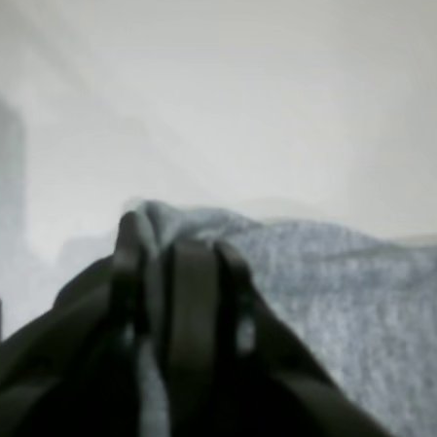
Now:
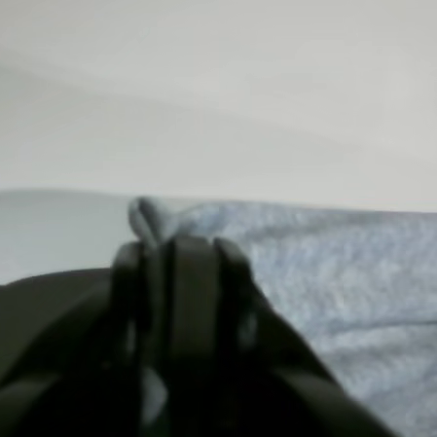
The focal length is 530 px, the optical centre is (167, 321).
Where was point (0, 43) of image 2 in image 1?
out of view
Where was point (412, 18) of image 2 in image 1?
out of view
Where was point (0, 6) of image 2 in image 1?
out of view
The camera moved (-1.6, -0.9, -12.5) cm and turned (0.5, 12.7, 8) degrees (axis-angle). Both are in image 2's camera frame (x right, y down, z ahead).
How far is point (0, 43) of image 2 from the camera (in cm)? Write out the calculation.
Same point in image 1: out of view, so can't triangulate
Depth: about 20.0 cm
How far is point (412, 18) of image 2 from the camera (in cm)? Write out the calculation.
Same point in image 1: out of view, so can't triangulate
Depth: about 33.5 cm
